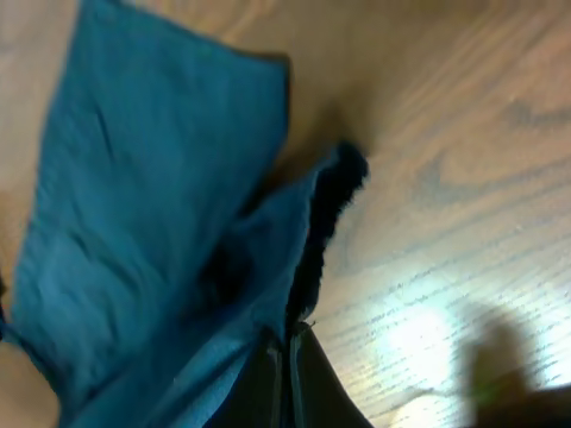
Identify whichever of point (x=355, y=119) and the table at (x=502, y=142) lies farther from the camera.
A: the table at (x=502, y=142)
B: point (x=355, y=119)
Answer: B
Identify whichever of point (x=7, y=389) and the dark navy shorts at (x=145, y=214) lies farther from the camera.
A: point (x=7, y=389)
B: the dark navy shorts at (x=145, y=214)
Answer: A
Identify whichever of point (x=156, y=196) and point (x=38, y=131) lies farther from the camera.
A: point (x=156, y=196)
B: point (x=38, y=131)
Answer: B
Identify whichever of point (x=110, y=124) and point (x=343, y=202) lies farther from the camera.
A: point (x=343, y=202)
B: point (x=110, y=124)
Answer: B
